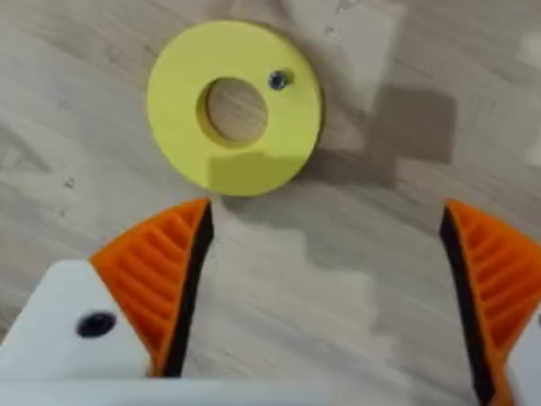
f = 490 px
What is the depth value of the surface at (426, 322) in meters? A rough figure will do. 0.30 metres or so.
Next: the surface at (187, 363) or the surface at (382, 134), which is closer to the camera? The surface at (382, 134) is in front.
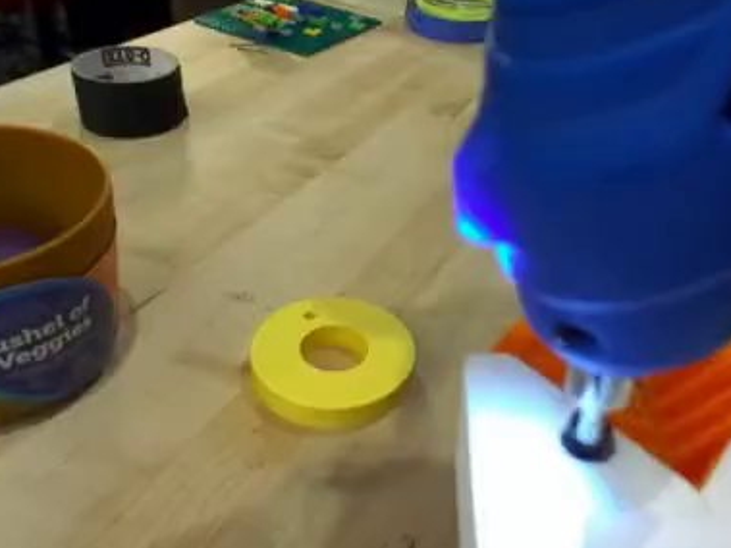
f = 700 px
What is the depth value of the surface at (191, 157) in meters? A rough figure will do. 0.59 metres or so.
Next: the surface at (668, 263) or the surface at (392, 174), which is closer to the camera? The surface at (668, 263) is in front.
